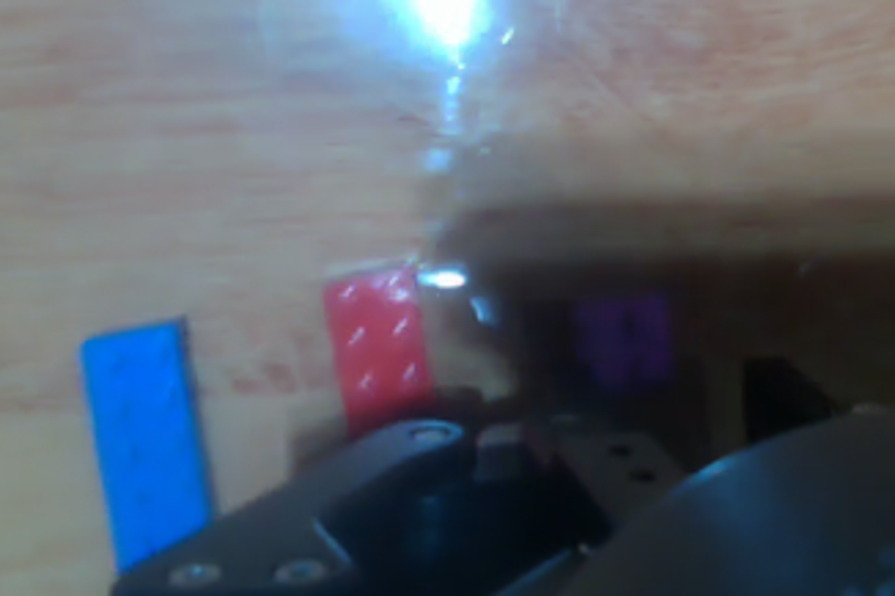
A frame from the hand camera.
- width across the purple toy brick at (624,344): 1.6 cm
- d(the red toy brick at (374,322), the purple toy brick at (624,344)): 4.5 cm
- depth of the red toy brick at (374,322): 21.8 cm
